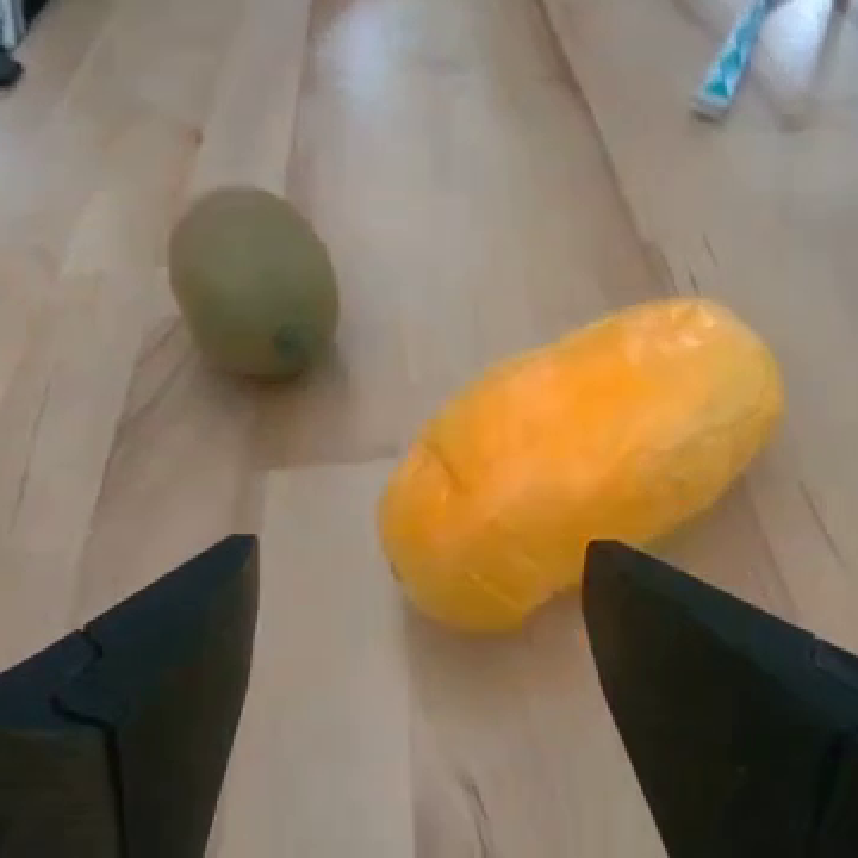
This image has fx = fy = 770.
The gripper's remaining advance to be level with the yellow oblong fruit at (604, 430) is 0.057 m.
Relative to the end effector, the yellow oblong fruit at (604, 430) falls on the right.
